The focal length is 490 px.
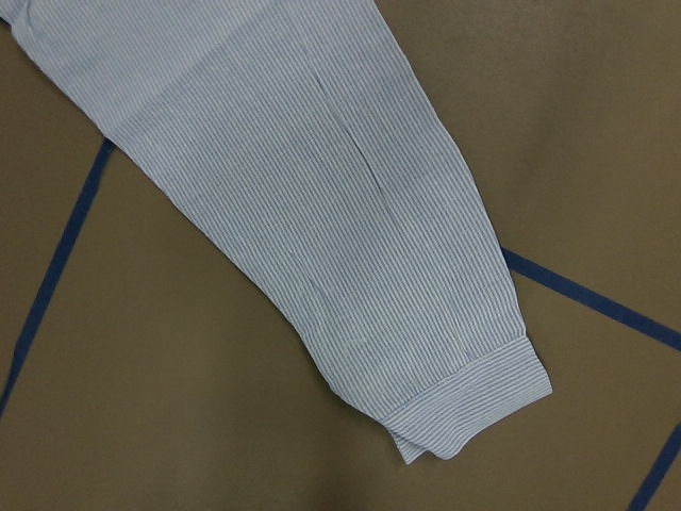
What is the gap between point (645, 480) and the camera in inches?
12.11

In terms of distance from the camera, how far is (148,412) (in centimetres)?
32.5

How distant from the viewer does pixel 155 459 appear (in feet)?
1.073

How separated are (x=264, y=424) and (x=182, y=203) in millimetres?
152

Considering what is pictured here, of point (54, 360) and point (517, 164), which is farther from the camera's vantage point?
point (54, 360)

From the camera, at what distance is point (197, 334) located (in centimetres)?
31.8

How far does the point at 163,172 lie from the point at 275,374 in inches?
5.76

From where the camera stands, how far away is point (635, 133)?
0.289 m

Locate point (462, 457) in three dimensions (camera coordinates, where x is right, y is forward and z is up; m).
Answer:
(0.077, 0.316, -0.130)

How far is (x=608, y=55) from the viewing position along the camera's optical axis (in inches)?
11.24

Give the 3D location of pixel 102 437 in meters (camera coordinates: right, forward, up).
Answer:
(-0.160, 0.328, -0.122)

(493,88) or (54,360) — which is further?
(54,360)

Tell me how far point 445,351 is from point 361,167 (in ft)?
0.411

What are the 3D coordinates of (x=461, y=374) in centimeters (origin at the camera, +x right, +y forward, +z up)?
(7.3, 30.2, -7.4)

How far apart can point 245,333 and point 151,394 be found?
0.249 ft

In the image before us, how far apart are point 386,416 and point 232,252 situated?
138 mm

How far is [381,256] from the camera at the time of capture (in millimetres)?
301

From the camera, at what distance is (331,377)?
303mm

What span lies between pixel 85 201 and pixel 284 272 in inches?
5.36

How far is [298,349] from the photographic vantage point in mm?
315
